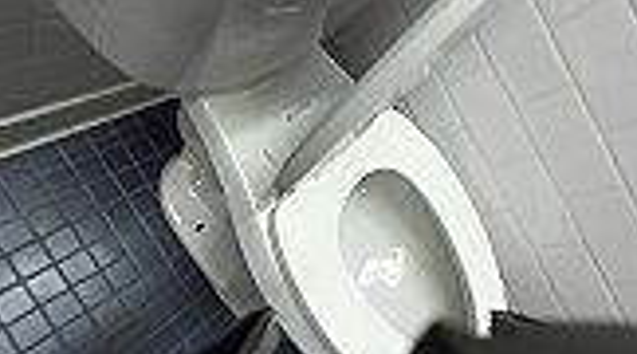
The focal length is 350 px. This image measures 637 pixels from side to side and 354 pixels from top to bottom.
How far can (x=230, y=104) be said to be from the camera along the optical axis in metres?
0.417

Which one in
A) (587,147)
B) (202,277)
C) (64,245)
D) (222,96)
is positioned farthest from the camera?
(202,277)

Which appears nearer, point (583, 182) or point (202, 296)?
point (583, 182)

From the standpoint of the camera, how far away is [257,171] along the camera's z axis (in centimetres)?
41.0

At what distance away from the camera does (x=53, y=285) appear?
0.623m

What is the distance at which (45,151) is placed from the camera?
2.183 feet

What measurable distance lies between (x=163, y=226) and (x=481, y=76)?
0.669 metres

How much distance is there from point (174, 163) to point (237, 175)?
16.84 inches

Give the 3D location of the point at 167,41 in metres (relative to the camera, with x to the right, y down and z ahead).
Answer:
(-0.131, -0.118, 0.309)

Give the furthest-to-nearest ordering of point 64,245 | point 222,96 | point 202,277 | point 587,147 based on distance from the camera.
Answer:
point 202,277
point 64,245
point 587,147
point 222,96

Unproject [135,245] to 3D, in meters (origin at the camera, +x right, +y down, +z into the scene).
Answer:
(-0.373, 0.140, 0.714)

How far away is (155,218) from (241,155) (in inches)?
17.47

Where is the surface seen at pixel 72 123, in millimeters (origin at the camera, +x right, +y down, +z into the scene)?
(-470, -101, 674)

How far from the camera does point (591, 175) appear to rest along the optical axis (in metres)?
0.505

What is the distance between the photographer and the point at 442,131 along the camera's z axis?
0.624 metres

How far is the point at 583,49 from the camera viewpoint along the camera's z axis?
44.9 centimetres

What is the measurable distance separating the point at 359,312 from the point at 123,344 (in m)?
0.509

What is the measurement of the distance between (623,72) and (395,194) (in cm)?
31.7

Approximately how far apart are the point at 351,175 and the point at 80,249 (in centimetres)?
54.6

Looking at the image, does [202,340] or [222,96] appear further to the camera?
[202,340]

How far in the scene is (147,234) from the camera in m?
0.731

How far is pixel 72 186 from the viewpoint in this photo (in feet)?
2.229

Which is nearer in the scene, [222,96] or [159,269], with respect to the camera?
[222,96]
